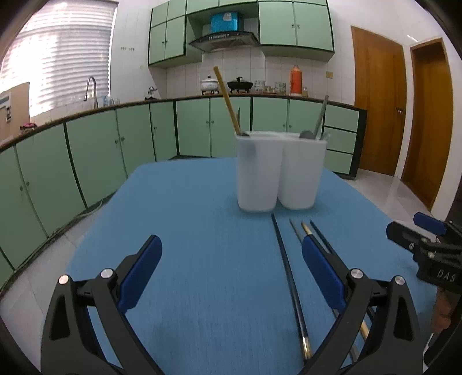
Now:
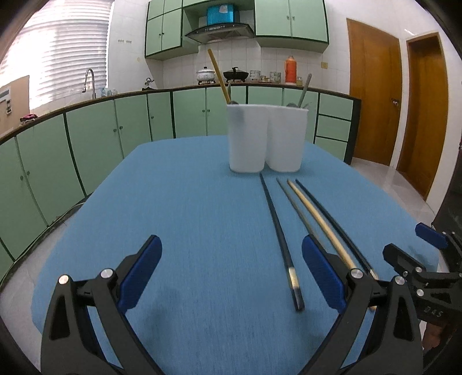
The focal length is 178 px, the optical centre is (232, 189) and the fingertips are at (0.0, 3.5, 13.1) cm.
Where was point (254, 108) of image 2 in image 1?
[267, 140]
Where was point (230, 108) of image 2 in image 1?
[241, 140]
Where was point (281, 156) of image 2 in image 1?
[295, 192]
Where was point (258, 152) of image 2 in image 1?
[270, 188]
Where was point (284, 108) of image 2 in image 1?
[301, 141]
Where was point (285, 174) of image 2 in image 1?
[298, 212]
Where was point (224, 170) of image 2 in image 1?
[232, 208]
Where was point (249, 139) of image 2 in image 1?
[262, 177]
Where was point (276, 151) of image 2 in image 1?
[289, 185]
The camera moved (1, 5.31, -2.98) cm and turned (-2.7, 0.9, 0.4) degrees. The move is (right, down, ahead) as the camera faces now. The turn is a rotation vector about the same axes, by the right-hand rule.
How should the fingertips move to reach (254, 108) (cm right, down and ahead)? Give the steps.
Match in image 1: (267, 140)
Lens distortion: too large to triangulate
Estimated depth ≈ 26.9 cm
Right of the camera ≈ 3.6 cm
Down from the camera ≈ -13.5 cm
Offset = (right, down, depth) - fingertips = (3.6, -13.5, 26.9) - (0.0, 3.5, 13.1) = (3.6, -17.0, 13.8) cm
Is that point where the fingertips would close? no
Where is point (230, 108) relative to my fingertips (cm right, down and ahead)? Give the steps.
Match in image 1: (241, 140)
Lens distortion: too large to triangulate
Estimated depth ≈ 27.4 cm
Right of the camera ≈ -0.3 cm
Down from the camera ≈ -13.6 cm
Offset = (right, down, depth) - fingertips = (-0.3, -13.6, 27.4) - (0.0, 3.5, 13.1) = (-0.3, -17.1, 14.3) cm
Is that point where the fingertips would close? no
